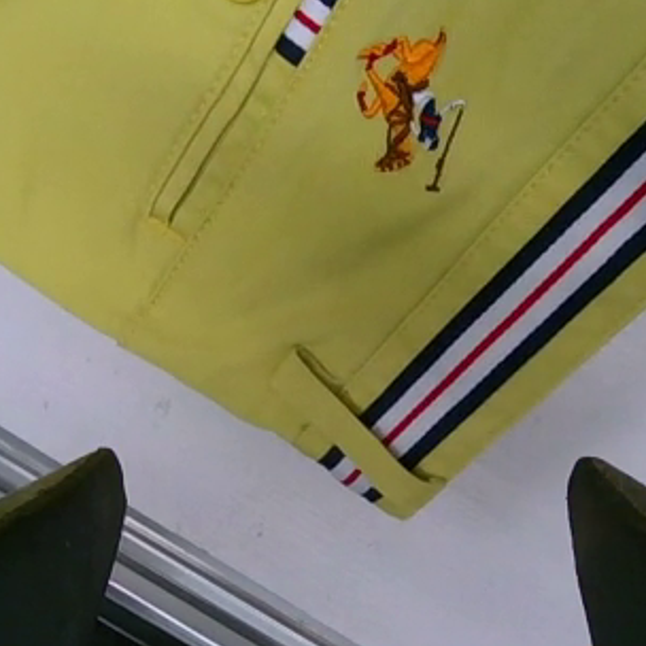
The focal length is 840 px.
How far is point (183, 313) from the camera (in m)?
0.223
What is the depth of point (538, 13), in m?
0.168
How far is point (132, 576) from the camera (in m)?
0.337
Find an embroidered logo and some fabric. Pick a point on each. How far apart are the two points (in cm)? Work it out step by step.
Embroidered logo: pixel (400, 64), depth ≈ 18.3 cm
Fabric: pixel (358, 137), depth ≈ 19.3 cm
Difference across the image ≈ 1.6 cm
Depth difference = 19.3 - 18.3 = 1.0 cm
Straight-line distance = √(difference across the image² + depth difference²) = √(1.6² + 1.0²) = 1.9 cm
